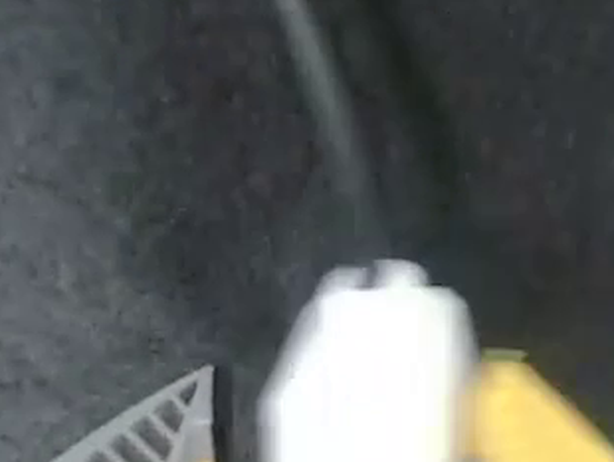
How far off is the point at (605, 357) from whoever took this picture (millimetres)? 133 millimetres.
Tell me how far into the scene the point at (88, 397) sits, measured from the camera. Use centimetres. 13.3 centimetres.
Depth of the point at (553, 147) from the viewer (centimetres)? 12.0 centimetres.
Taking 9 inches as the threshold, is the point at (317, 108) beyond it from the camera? Nope.
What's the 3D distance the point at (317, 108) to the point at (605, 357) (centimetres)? 5.7 centimetres.
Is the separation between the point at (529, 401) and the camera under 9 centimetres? Nope.
